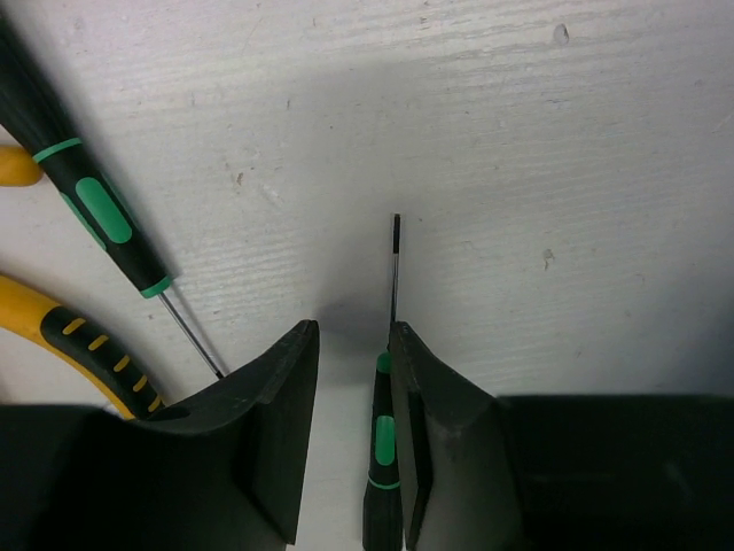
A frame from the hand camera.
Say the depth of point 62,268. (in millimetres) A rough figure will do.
Approx. 148 millimeters
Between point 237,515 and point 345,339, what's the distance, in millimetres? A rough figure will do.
Approx. 90 millimeters
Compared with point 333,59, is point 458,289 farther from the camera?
Yes
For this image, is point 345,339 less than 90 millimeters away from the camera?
No
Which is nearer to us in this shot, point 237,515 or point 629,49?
Point 237,515
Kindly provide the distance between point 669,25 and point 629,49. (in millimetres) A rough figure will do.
Approx. 11 millimeters
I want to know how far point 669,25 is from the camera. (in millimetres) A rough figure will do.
Approx. 118 millimeters
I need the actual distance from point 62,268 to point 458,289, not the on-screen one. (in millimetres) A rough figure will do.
Approx. 132 millimeters
